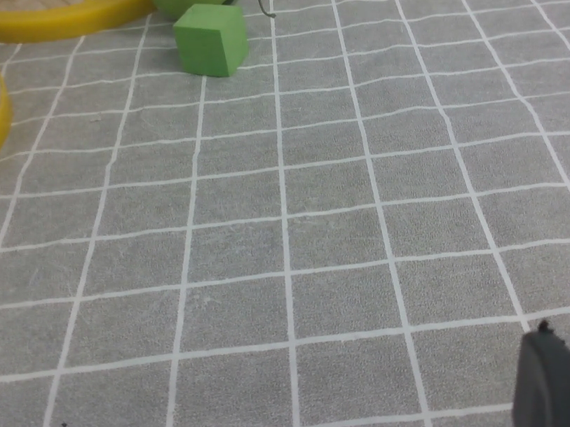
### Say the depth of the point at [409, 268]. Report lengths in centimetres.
About 29 centimetres

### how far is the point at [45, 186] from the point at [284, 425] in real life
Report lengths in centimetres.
About 21 centimetres

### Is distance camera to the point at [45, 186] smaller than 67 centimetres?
Yes

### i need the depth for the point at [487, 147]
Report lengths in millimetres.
About 344 millimetres

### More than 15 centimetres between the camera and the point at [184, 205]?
Yes

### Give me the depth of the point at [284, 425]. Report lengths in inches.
About 9 inches

